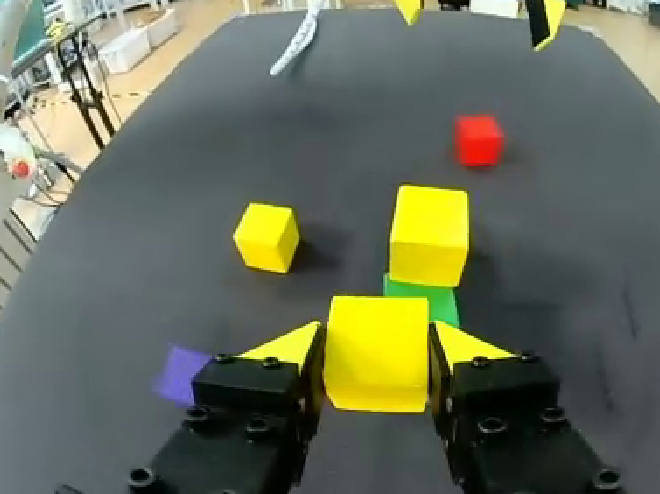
Q1. Estimate how far from the lens the yellow cube seen at (379, 356) is. [mm] Digits only.
A1. 99

Q2. How do the surface at (527, 93) and the surface at (583, 263) compare, which is closer to the camera?
A2. surface at (583, 263)

Q3. is the surface at (587, 67) behind the surface at (435, 317) depth-wise
A3. Yes

Q4. Depth of the surface at (331, 466) from the viewer? [mm] Digits only.
A4. 166

